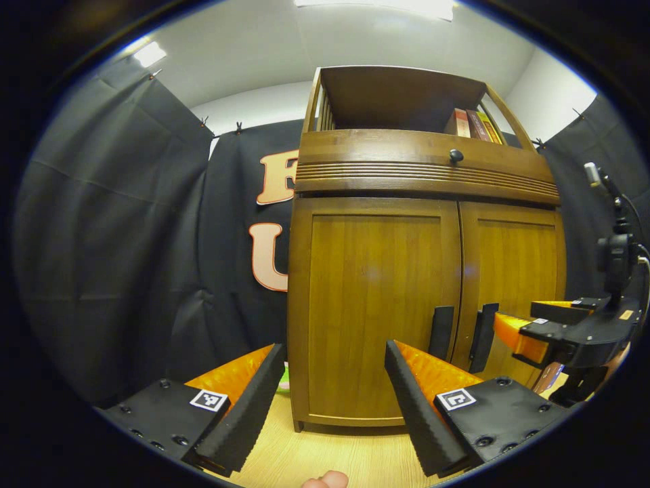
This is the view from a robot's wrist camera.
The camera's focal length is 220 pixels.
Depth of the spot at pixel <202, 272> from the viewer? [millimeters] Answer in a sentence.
The spot at pixel <202, 272> appears at a camera distance of 911 mm.
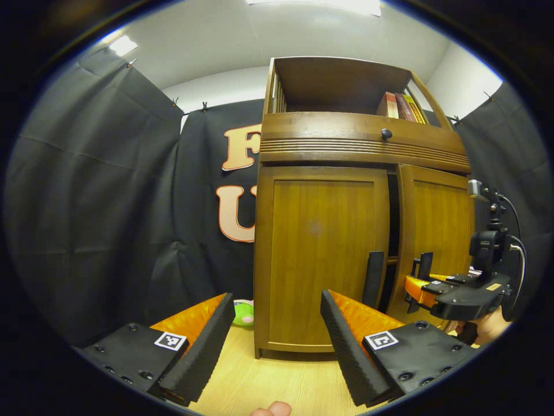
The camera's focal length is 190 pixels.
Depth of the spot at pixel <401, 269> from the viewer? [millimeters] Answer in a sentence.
The spot at pixel <401, 269> appears at a camera distance of 310 mm.
